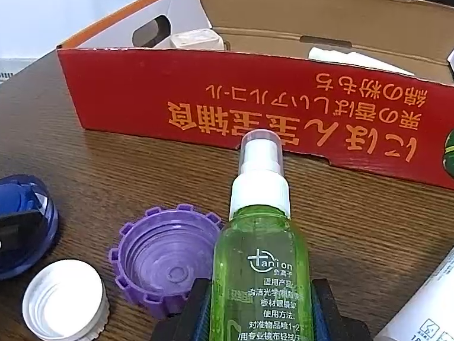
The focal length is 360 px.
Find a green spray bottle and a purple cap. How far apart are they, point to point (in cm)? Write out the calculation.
Green spray bottle: pixel (262, 325), depth: about 9.3 cm
Purple cap: pixel (165, 259), depth: about 15.5 cm
Difference across the image: about 4.3 cm
Depth difference = 15.5 - 9.3 = 6.2 cm
Total distance = sqrt(difference across the image^2 + depth difference^2) = sqrt(4.3^2 + 6.2^2) = 7.5 cm
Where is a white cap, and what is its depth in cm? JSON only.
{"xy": [65, 304], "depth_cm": 13.8}
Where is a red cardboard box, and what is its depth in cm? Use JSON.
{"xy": [296, 123], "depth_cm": 20.4}
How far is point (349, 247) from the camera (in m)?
0.18
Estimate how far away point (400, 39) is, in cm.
35.0
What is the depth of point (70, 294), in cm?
14.1
